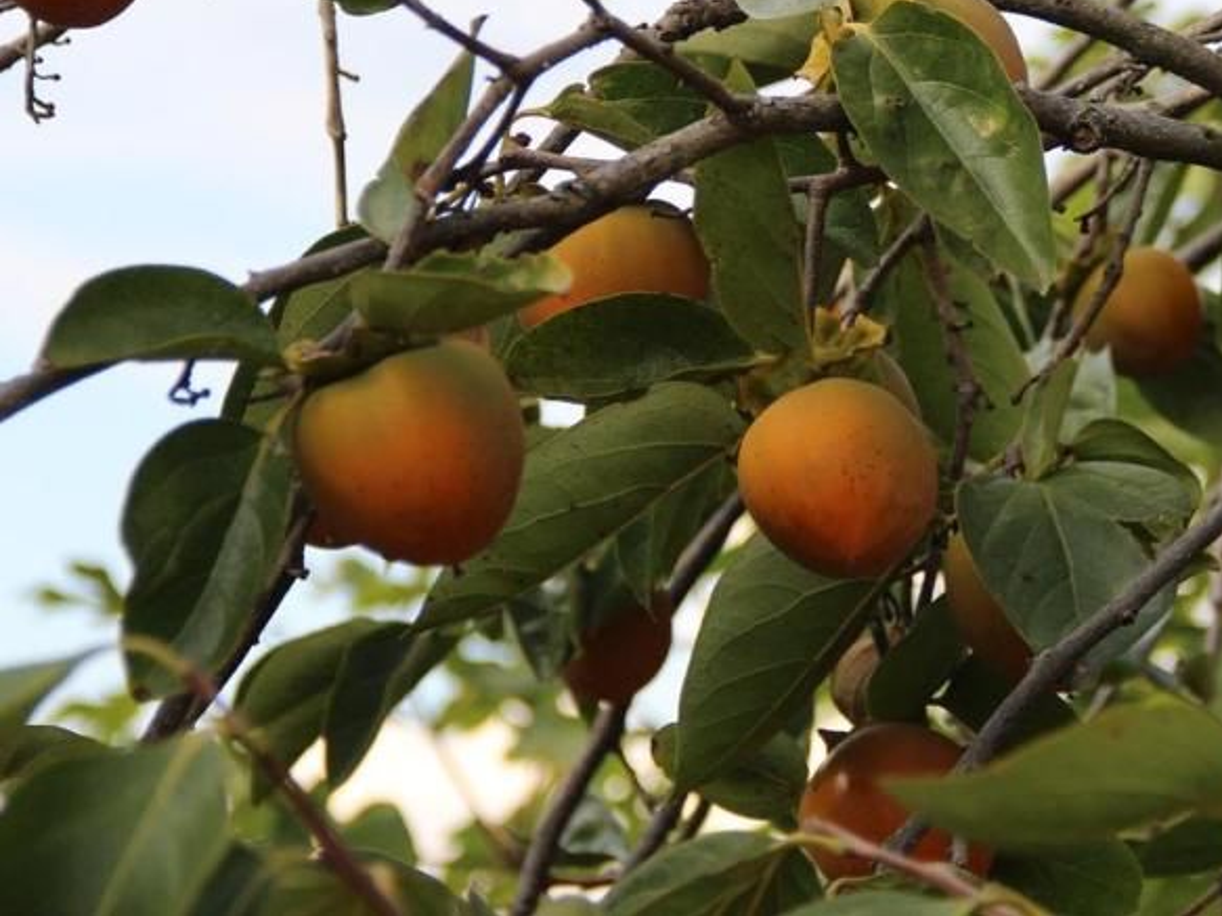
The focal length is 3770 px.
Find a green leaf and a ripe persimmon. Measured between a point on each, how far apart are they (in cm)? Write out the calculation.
Green leaf: at (1086, 780), depth ≈ 93.6 cm
Ripe persimmon: at (413, 453), depth ≈ 103.2 cm
Offset in the image plane ≈ 19.9 cm
Depth offset = 103.2 - 93.6 = 9.6 cm
Distance = √(offset in the image plane² + depth offset²) = √(19.9² + 9.6²) = 22.1 cm
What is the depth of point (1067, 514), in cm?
123.4
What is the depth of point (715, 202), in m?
1.179
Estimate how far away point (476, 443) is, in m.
1.047
